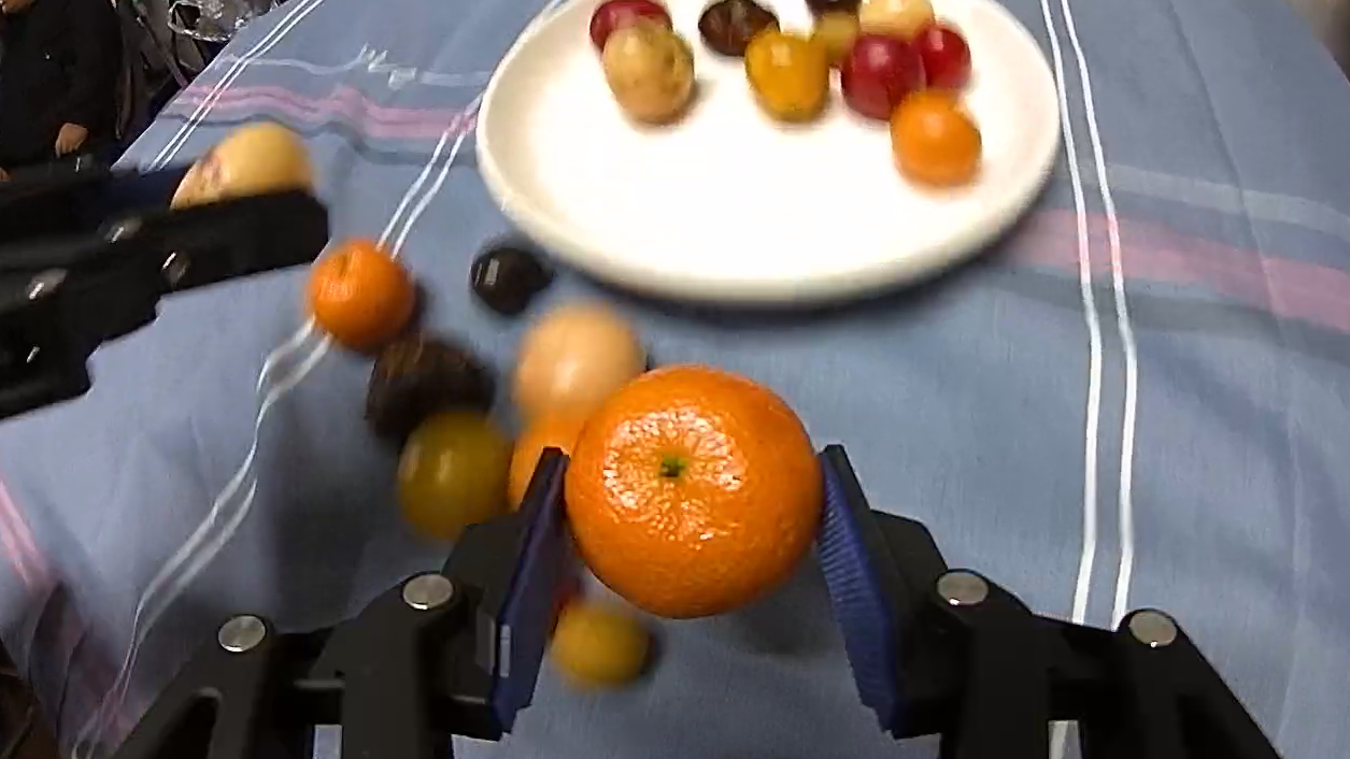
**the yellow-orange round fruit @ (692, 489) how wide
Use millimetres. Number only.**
42

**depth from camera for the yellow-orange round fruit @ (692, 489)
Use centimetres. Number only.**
9.9

